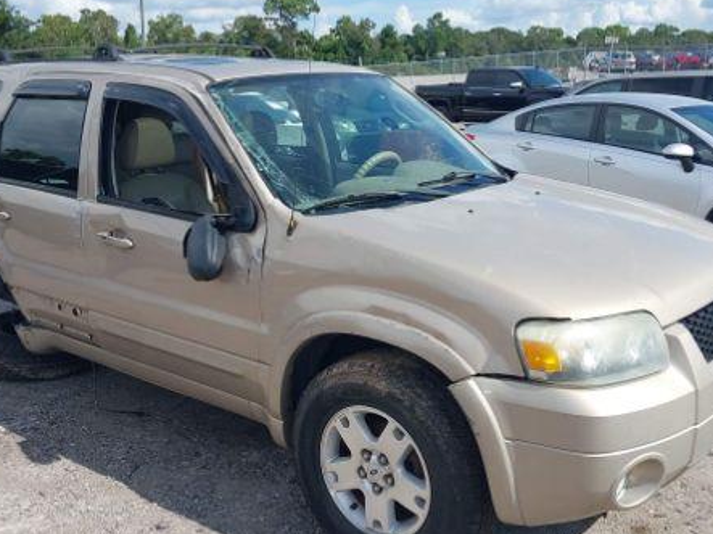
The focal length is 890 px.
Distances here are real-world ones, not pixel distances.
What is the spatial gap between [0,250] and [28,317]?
1.30ft

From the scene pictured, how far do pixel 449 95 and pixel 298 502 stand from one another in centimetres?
1802

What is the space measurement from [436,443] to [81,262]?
7.14ft

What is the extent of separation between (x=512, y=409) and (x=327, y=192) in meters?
1.29

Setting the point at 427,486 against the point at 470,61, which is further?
the point at 470,61

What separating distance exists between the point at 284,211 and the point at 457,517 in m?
1.33

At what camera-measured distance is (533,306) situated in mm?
2870

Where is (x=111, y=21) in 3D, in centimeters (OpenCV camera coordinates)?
(-1683, -1687, 6132)

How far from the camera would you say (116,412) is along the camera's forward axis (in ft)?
16.2

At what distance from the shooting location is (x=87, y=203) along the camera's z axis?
425cm

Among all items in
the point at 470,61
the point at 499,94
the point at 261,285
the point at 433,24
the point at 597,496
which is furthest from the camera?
the point at 433,24

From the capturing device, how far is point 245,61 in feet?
14.5

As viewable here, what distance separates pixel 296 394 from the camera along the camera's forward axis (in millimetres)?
3638

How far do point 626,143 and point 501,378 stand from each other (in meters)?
6.37

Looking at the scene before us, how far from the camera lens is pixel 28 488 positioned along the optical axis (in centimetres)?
406

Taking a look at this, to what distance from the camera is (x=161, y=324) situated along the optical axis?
13.1 ft

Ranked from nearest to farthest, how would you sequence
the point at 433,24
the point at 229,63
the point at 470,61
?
the point at 229,63
the point at 470,61
the point at 433,24

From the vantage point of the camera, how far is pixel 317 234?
3.38 meters

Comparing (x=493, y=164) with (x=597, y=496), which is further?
(x=493, y=164)

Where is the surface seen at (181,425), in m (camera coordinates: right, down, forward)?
(-0.95, 0.85, 4.77)

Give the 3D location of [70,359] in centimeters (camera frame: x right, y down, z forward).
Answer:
(-180, 58, 555)

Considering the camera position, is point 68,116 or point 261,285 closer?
point 261,285

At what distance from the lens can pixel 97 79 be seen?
14.4 feet
